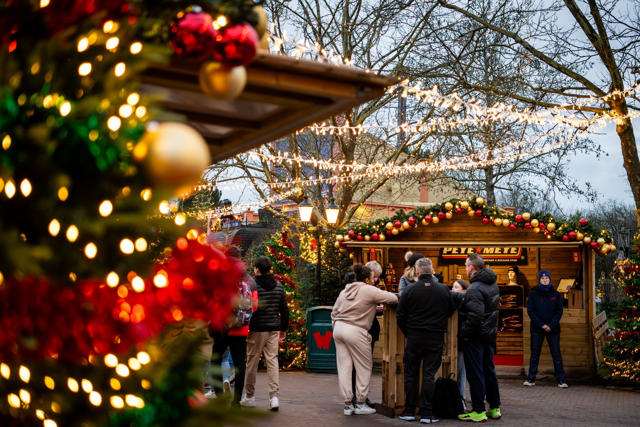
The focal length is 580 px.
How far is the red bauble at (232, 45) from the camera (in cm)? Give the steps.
Endpoints: (213, 46), (257, 46)
True span ≈ 13.0 cm
Span in pixels = 257 - 213 = 44 px
Distance = focal length × true span / span in pixels = 580 × 13.0 / 44 = 171.4 cm
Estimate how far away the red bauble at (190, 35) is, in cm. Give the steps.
Endpoints: (194, 12), (194, 59)
True span ≈ 13.6 cm
Span in pixels = 59 - 12 = 47 px
Distance = focal length × true span / span in pixels = 580 × 13.6 / 47 = 167.8 cm
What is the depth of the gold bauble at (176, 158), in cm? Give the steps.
Endpoints: (133, 157), (210, 157)
True span ≈ 19.5 cm
Span in pixels = 210 - 133 = 77 px
Distance = focal length × true span / span in pixels = 580 × 19.5 / 77 = 146.9 cm
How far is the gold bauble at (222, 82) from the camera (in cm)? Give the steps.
Endpoints: (198, 79), (246, 79)
True span ≈ 14.8 cm
Span in pixels = 246 - 198 = 48 px
Distance = focal length × true span / span in pixels = 580 × 14.8 / 48 = 178.8 cm
